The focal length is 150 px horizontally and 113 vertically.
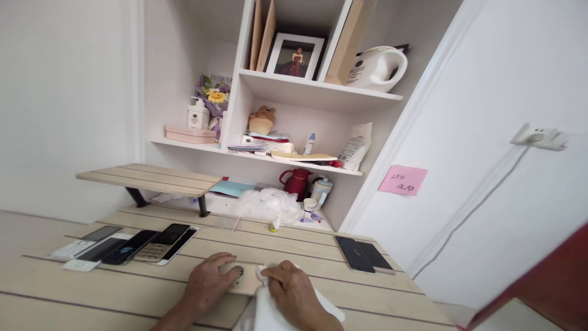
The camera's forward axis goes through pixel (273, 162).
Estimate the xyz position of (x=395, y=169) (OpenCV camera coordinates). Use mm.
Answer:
(447, 35, 534)

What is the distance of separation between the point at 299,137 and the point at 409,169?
0.560m

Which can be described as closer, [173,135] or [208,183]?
[208,183]

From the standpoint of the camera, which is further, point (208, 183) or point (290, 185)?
point (290, 185)

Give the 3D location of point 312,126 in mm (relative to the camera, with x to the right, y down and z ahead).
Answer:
(236, -289, 867)

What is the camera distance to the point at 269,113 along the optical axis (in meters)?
0.766

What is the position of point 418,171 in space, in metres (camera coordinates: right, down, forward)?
(0.536, 0.041, 0.536)

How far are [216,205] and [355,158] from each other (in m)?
0.661

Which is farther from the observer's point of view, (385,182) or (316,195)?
(316,195)

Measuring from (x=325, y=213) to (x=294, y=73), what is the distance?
87.9cm

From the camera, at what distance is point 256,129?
73.2 cm

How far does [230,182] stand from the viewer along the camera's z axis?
96.7cm

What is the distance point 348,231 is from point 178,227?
0.663 m

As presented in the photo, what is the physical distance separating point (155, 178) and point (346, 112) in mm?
946

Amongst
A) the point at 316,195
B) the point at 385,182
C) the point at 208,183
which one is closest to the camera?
the point at 208,183

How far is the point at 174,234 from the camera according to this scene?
1.486 feet

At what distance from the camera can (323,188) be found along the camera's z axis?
0.751 metres

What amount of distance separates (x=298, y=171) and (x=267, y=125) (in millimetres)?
378

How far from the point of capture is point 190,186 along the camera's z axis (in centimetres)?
43.0

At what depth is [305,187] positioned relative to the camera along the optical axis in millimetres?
872

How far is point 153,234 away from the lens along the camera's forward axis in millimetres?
443

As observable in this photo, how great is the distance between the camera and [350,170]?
1.898ft

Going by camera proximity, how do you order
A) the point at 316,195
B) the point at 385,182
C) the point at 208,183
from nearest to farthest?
the point at 208,183
the point at 385,182
the point at 316,195
